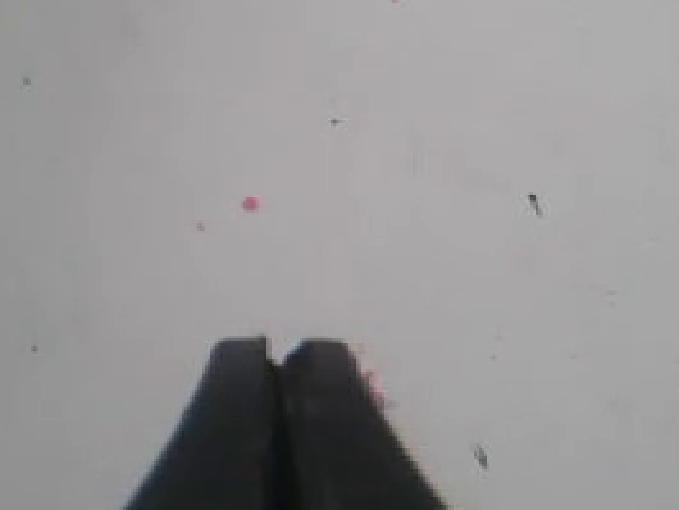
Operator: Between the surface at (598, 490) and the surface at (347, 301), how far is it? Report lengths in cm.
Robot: 6.5cm
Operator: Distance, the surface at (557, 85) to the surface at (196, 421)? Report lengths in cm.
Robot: 26.5cm
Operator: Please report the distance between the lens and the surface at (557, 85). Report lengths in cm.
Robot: 34.8cm
